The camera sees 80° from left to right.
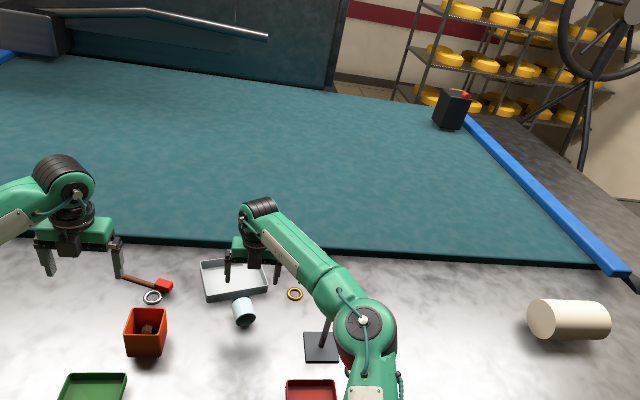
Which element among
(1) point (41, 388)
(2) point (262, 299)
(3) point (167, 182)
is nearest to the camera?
(1) point (41, 388)

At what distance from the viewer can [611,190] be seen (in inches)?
150.50

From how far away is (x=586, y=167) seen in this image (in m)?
4.127

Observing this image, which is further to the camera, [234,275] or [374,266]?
[374,266]

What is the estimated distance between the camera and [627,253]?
1699 millimetres

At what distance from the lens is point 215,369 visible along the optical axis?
92.6 cm

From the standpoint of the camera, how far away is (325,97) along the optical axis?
2.522 metres

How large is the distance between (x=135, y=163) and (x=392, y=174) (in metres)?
1.123

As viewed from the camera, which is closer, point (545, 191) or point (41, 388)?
point (41, 388)

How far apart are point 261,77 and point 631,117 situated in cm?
359.7

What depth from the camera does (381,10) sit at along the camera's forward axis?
5351 millimetres

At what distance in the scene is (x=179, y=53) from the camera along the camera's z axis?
2429 mm

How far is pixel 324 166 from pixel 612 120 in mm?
3703

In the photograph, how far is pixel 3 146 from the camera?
1437 millimetres

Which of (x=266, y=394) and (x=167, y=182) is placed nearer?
(x=266, y=394)

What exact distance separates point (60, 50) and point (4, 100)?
595mm

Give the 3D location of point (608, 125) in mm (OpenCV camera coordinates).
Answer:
(2977, -769, 3914)

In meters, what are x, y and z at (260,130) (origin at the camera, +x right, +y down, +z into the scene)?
(-0.305, -0.356, 1.944)

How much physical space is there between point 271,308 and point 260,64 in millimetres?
1888

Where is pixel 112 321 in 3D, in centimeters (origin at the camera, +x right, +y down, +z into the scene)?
(-53.6, 31.4, 98.0)

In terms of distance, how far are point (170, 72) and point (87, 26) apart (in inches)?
19.49

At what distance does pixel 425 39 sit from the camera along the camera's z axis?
223.64 inches

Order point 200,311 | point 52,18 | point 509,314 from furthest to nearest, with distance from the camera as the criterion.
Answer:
point 52,18 > point 509,314 > point 200,311
